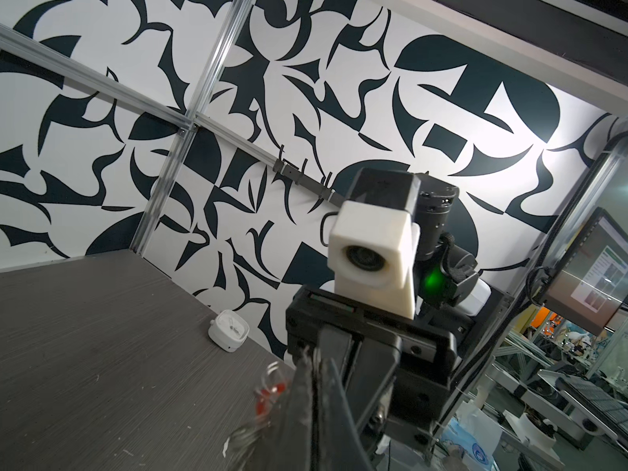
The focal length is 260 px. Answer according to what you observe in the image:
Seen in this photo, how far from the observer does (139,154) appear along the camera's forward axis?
2.389 ft

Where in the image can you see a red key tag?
[269, 393]

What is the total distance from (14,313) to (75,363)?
149 millimetres

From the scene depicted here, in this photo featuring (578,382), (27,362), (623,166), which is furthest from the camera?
(623,166)

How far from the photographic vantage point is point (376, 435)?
0.501 ft

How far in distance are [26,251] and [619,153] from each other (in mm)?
1355

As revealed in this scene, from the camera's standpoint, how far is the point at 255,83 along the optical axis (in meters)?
0.78

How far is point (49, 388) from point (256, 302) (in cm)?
47.5

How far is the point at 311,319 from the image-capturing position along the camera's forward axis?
0.536ft

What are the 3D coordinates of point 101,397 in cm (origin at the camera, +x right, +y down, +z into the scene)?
(-34.8, 24.6, 43.9)

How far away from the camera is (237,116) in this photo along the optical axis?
0.79 metres

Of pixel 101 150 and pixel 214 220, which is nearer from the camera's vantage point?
pixel 101 150

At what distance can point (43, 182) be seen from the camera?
1.823ft

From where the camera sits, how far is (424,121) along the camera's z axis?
0.69 m

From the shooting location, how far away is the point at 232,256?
83.2cm

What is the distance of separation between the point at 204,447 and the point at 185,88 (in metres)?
0.81

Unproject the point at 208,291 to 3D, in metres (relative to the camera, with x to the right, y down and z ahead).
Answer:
(-0.342, 0.166, 0.857)
